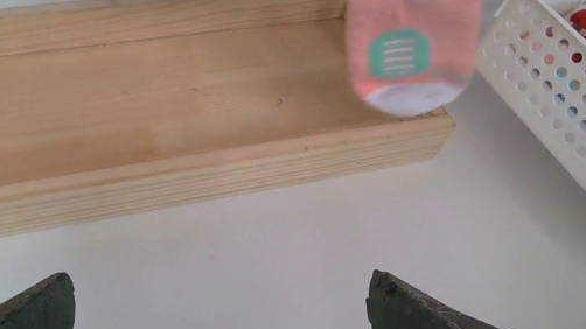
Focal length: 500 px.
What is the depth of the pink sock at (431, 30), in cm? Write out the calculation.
Real size ≈ 9.3 cm
Endpoints: (346, 30), (479, 30)
Size in pixels = 479 - 346 = 133 px
Depth = focal length * real size / size in pixels = 500 * 9.3 / 133 = 35.0 cm
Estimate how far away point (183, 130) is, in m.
0.494
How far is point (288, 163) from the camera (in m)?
0.448
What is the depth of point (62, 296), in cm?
13.9
